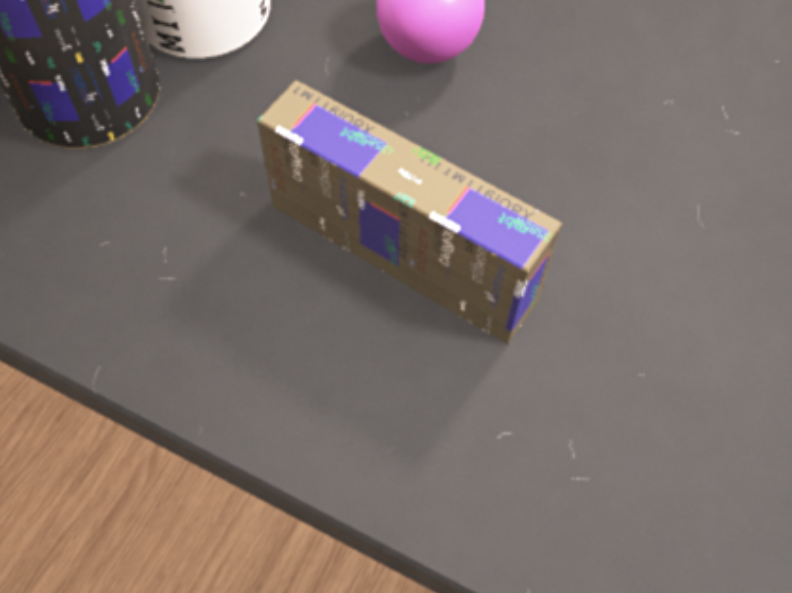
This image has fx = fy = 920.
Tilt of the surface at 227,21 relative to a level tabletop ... 90°
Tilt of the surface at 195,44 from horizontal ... 90°
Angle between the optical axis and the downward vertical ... 29°
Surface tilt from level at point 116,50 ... 90°
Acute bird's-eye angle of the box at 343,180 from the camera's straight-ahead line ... 57°
